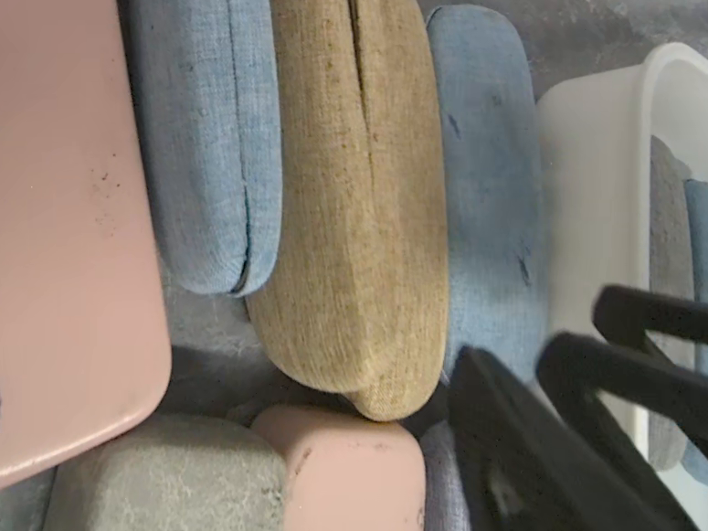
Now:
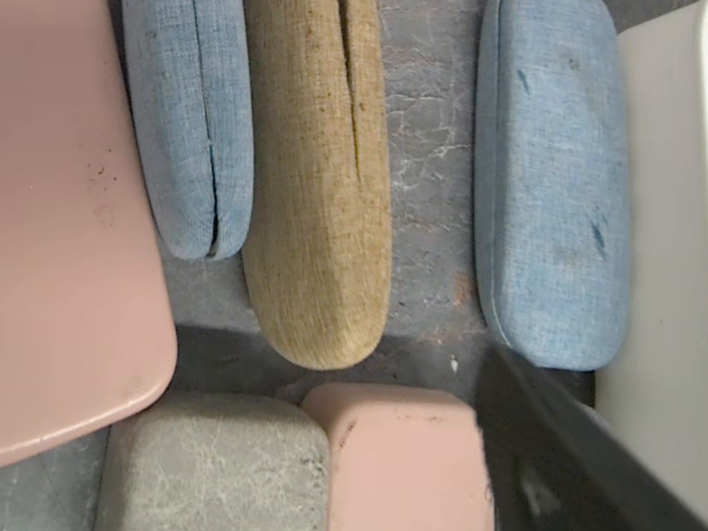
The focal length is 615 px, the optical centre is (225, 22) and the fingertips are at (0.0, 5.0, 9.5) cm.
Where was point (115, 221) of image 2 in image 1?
[116, 231]
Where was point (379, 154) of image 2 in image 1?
[390, 184]
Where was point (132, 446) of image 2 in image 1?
[97, 475]
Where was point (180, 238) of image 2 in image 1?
[206, 277]
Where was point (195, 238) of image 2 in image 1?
[222, 279]
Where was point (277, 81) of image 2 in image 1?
[293, 114]
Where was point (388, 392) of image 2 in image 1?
[340, 418]
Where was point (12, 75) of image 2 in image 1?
[12, 69]
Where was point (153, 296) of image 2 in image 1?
[152, 312]
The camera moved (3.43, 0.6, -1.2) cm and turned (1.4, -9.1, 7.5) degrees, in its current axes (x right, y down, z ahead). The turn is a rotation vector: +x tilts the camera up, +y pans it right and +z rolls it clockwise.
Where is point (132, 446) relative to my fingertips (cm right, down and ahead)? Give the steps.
Same point in image 1: (97, 475)
Lens distortion: small
Without the rotation = (97, 475) rotated by (-1.4, 9.1, -7.5) degrees = (256, 499)
Shift in x = 256 - 132 = 124 px
Pixels from centre = 256 - 225 = 31 px
Depth = (focal length · move right - pixels from centre · move ahead) / shift = (615 · 3.43 - 31 · (-1.2)) / 124 = (2109.45 - (-37.2)) / 124 = 2146.65 / 124 = 17.3 cm
Right of the camera ≈ -2.6 cm
Down from the camera ≈ 11.2 cm
From the fingertips = (right, down, depth) - fingertips = (-2.6, 11.2, 17.3) - (0.0, 5.0, 9.5) = (-2.6, 6.2, 7.8) cm
Between the fingers? no
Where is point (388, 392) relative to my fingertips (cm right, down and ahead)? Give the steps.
Same point in image 1: (340, 418)
Lens distortion: small
Without the rotation = (340, 418) rotated by (-1.4, 9.1, -7.5) degrees = (504, 434)
Shift in x = 504 - 388 = 116 px
Pixels from centre = 504 - 225 = 279 px
Depth = (focal length · move right - pixels from centre · move ahead) / shift = (615 · 3.43 - 279 · (-1.2)) / 116 = (2109.45 - (-334.8)) / 116 = 2444.25 / 116 = 21.1 cm
Right of the camera ≈ 5.6 cm
Down from the camera ≈ 11.9 cm
From the fingertips = (right, down, depth) - fingertips = (5.6, 11.9, 21.1) - (0.0, 5.0, 9.5) = (5.6, 6.9, 11.6) cm
Between the fingers? no
